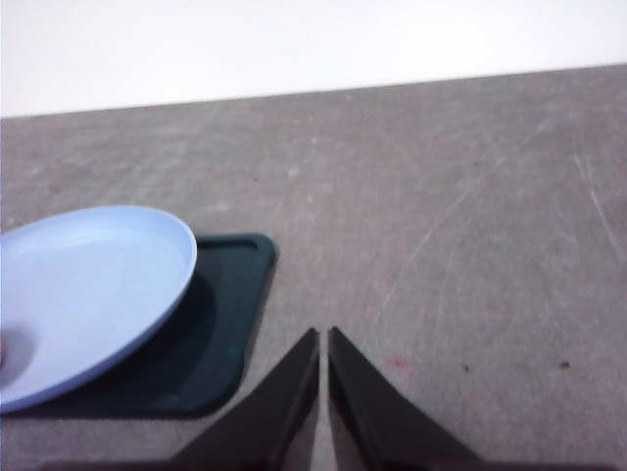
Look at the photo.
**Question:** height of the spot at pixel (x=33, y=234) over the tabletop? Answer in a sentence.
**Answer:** Its height is 2.8 centimetres.

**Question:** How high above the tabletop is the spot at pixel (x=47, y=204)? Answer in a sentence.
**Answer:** Its height is 0.0 centimetres.

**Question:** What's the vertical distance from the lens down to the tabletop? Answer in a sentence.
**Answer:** It's 21.0 centimetres up.

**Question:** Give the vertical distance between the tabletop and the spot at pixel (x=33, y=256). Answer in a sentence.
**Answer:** It's 1.6 centimetres up.

